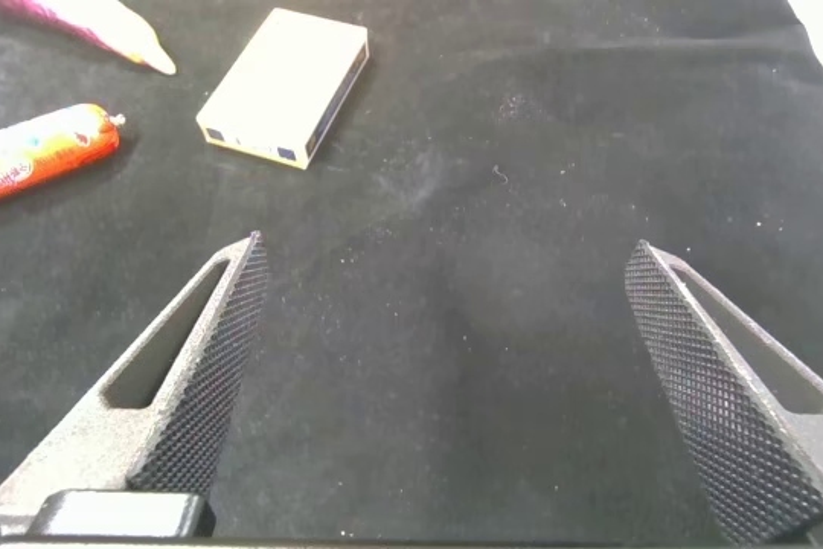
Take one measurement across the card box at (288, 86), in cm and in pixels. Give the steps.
Real span ≈ 6.4 cm
Edge pixels: (237, 58), (337, 113)
Span in pixels = √((337 − 237)² + (113 − 58)²) = 114 px
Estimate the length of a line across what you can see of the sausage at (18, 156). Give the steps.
Real span ≈ 3.1 cm
Edge pixels: (8, 127), (30, 187)
Span in pixels = √((30 − 8)² + (187 − 127)²) = 64 px
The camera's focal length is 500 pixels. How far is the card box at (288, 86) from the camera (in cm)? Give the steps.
Depth = focal length × real span / span in pixels = 500 × 6.4 / 114 = 28.1 cm
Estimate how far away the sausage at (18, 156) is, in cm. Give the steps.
Depth = focal length × real span / span in pixels = 500 × 3.1 / 64 = 24.2 cm
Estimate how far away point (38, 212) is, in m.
0.254
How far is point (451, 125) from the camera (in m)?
0.272
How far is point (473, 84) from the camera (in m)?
0.285
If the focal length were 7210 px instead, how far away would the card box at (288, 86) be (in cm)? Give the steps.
Depth = focal length × real span / span in pixels = 7210 × 6.4 / 114 = 404.8 cm
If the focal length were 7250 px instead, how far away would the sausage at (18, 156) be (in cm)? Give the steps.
Depth = focal length × real span / span in pixels = 7250 × 3.1 / 64 = 351.2 cm
